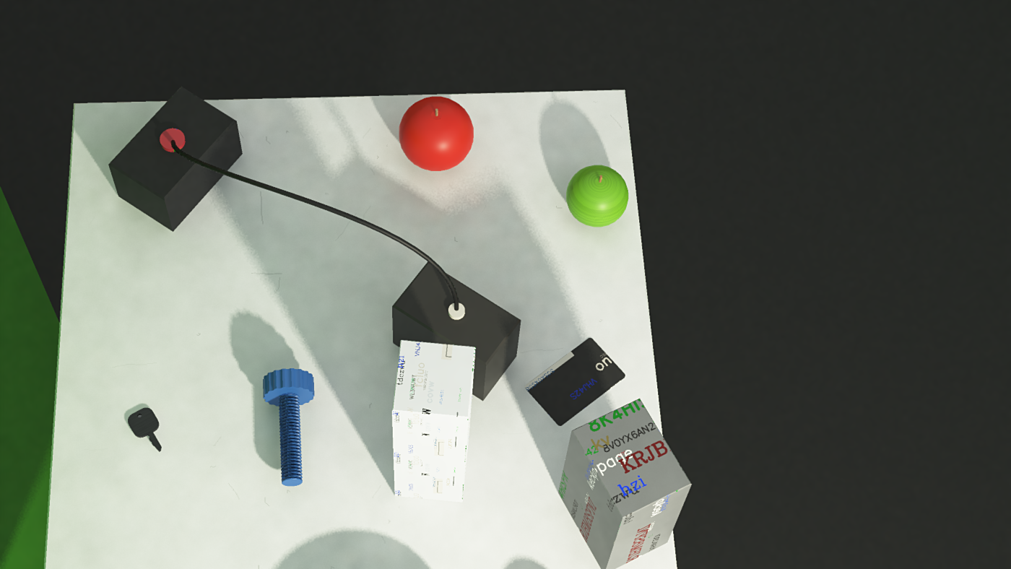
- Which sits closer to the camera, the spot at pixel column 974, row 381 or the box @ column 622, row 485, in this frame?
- the box @ column 622, row 485
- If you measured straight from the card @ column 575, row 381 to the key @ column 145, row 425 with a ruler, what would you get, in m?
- about 0.41 m
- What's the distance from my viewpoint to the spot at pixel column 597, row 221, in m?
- about 1.69 m
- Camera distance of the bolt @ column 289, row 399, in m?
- about 1.59 m
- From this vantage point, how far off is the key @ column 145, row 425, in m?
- about 1.60 m
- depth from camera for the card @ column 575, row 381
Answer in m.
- about 1.65 m
